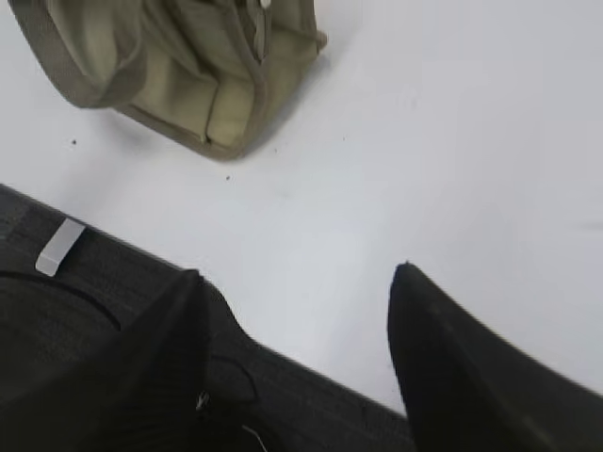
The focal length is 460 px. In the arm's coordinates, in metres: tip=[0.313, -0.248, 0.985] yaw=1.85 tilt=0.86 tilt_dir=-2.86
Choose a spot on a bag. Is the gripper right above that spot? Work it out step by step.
Bag: at (179, 75)
Spot straight below the gripper: (293, 412)
Error right in the picture ≈ -0.084 m
Error up in the picture ≈ 0.209 m
Picture right, in the arm's axes = (cos(yaw), sin(yaw)) = (cos(1.85), sin(1.85)) = (-0.276, 0.961)
Picture up, in the arm's axes = (-sin(yaw), cos(yaw)) = (-0.961, -0.276)
Move = error right * picture right + error up * picture up = -0.084 * (-0.276, 0.961) + 0.209 * (-0.961, -0.276) = (-0.178, -0.138) m
Goal = tip + move = (0.313, -0.248) + (-0.178, -0.138) = (0.135, -0.386) m
Distance to move = sqrt((-0.178)^2 + (-0.138)^2) = 0.225 m
Lined up (within 0.02 m)? 0.225 >= 0.02, so no
